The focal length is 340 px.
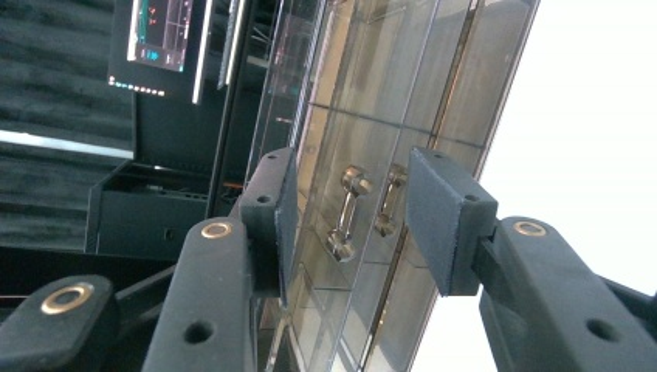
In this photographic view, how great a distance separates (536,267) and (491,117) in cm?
13.4

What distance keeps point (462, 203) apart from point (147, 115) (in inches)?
65.84

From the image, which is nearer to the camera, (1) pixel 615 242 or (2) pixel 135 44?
(1) pixel 615 242

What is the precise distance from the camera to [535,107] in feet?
0.52

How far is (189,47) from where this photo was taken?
1386mm

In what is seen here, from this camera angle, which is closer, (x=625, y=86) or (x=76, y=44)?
(x=625, y=86)

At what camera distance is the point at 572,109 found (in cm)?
14.3

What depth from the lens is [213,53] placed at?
4.727ft

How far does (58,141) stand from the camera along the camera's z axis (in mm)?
1617

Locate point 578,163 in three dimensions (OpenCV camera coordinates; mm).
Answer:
(103, -9, 137)

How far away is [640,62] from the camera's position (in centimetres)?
12.3

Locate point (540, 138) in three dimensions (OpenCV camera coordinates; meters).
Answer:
(0.098, -0.022, 0.154)

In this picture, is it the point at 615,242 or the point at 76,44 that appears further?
the point at 76,44

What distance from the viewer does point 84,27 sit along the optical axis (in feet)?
5.09

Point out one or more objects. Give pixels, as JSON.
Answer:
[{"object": "small metal drawer handle", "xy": [346, 211]}]

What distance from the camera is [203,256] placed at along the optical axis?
0.222ft

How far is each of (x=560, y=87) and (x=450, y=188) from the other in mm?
108
